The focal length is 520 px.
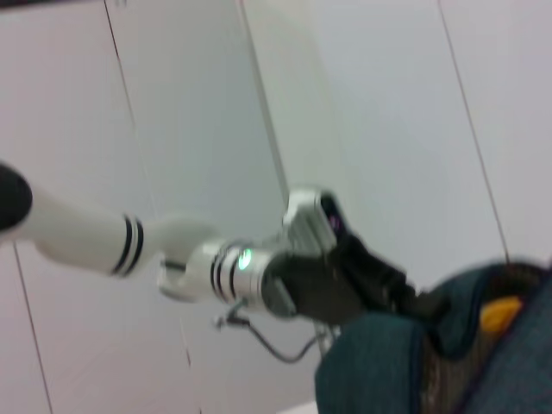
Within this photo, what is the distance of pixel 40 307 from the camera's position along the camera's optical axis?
4.406ft

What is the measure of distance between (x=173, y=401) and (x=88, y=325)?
0.30m

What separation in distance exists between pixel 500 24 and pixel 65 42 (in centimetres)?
110.1

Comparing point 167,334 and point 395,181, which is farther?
point 167,334

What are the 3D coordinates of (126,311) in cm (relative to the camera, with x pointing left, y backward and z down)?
(40.5, -136.8, 26.9)

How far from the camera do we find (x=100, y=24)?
1.35m

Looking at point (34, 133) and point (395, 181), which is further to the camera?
point (34, 133)

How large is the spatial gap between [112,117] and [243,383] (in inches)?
30.67

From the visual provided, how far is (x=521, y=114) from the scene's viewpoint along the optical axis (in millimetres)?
619

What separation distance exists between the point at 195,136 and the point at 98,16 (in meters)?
0.39

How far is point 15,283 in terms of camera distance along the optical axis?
4.414ft

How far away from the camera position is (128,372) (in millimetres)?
1369

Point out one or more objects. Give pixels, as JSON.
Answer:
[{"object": "banana", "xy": [500, 312]}, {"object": "bag", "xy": [380, 366]}]

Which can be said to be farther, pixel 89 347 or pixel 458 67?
pixel 89 347

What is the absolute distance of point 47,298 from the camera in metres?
1.34

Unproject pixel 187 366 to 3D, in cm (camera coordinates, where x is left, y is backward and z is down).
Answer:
(24.9, -138.7, 41.8)

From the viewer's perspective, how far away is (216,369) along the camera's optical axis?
139.5 centimetres

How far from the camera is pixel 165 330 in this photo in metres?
1.38
